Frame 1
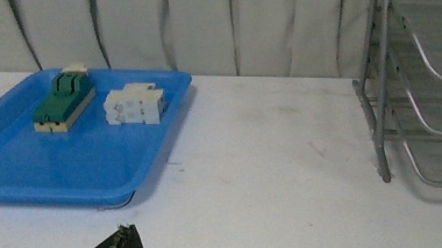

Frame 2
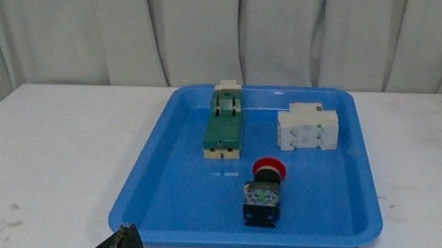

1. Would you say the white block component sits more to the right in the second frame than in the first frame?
Yes.
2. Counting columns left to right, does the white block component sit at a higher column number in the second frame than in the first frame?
Yes.
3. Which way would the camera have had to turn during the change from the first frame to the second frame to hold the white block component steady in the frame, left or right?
Right.
